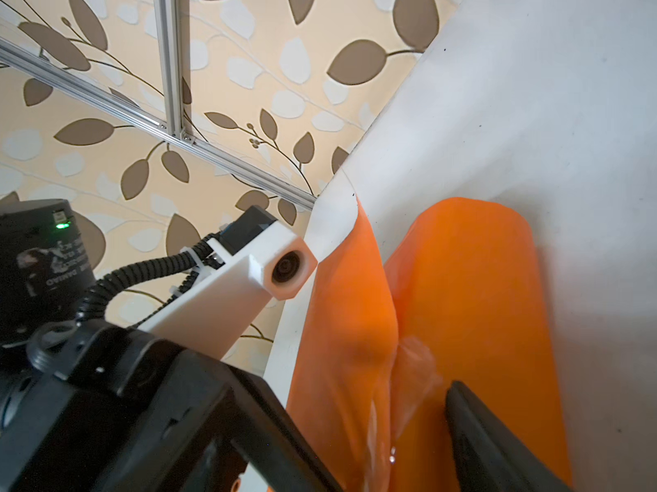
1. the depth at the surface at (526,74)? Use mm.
It's roughly 200 millimetres from the lens.
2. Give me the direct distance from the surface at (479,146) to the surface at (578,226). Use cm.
I'd say 11.2 centimetres.
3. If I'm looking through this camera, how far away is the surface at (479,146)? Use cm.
Somewhere near 22.0 centimetres.
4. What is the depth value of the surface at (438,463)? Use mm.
Maybe 88 millimetres.
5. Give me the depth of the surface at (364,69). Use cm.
Maybe 50.4 centimetres.
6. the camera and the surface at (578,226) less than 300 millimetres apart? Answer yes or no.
Yes.
